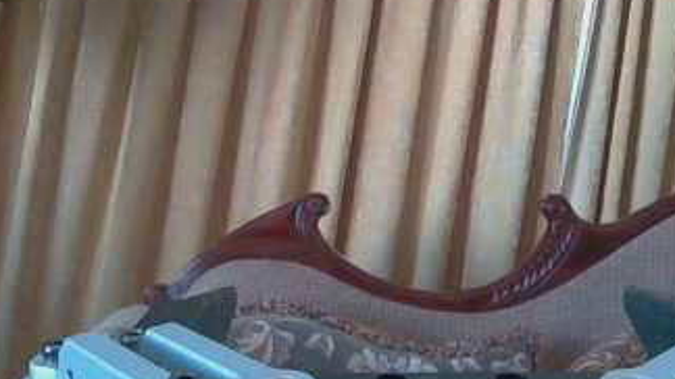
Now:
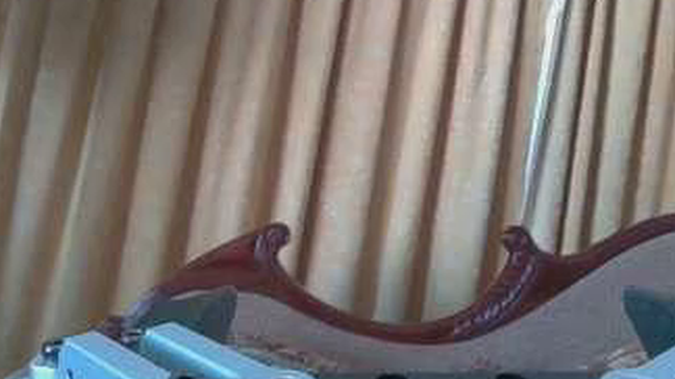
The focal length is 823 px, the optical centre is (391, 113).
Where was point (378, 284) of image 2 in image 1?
[417, 251]
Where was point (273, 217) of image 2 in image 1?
[312, 186]
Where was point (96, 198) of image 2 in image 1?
[139, 169]
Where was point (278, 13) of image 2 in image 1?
out of view
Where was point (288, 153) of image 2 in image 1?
[326, 122]
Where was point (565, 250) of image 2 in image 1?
[604, 218]
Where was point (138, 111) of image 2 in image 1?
[178, 82]
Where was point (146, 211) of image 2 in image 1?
[188, 181]
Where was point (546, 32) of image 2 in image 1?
out of view
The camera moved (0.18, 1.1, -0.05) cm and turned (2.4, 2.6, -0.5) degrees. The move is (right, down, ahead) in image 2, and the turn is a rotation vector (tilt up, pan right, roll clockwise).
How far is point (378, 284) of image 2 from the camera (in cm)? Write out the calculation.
In image 1: (417, 251)
Lens distortion: small
Without the rotation = (417, 251) rotated by (-2.4, -2.6, 0.5) degrees = (378, 287)
Disparity in y = 287 - 284 = 3 px, too small to triangulate
Estimated depth ≈ 243.1 cm
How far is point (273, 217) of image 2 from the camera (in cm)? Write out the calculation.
In image 1: (312, 186)
Lens distortion: small
Without the rotation = (312, 186) rotated by (-2.4, -2.6, 0.5) degrees = (273, 221)
Disparity in y = 221 - 217 = 4 px, too small to triangulate
Estimated depth ≈ 240.2 cm
